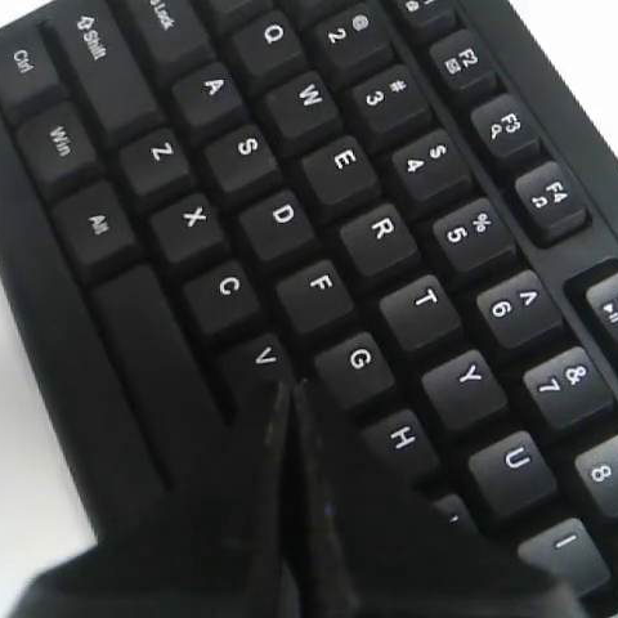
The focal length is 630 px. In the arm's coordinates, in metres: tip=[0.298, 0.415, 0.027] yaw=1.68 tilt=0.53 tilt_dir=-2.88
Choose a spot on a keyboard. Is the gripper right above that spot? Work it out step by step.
Keyboard: at (365, 198)
Spot straight below the gripper: (294, 452)
Error right in the picture: about 0.015 m
Error up in the picture: about 0.057 m
Picture right, in the arm's axes = (cos(yaw), sin(yaw)) = (cos(1.68), sin(1.68)) = (-0.109, 0.994)
Picture up, in the arm's axes = (-sin(yaw), cos(yaw)) = (-0.994, -0.109)
Move = error right * picture right + error up * picture up = 0.015 * (-0.109, 0.994) + 0.057 * (-0.994, -0.109) = (-0.058, 0.009) m
New position = tip + move = (0.298, 0.415) + (-0.058, 0.009) = (0.240, 0.424) m
Distance to move = sqrt((-0.058)^2 + 0.009^2) = 0.059 m
Lined up (within 0.02 m)? 0.059 >= 0.02, so no
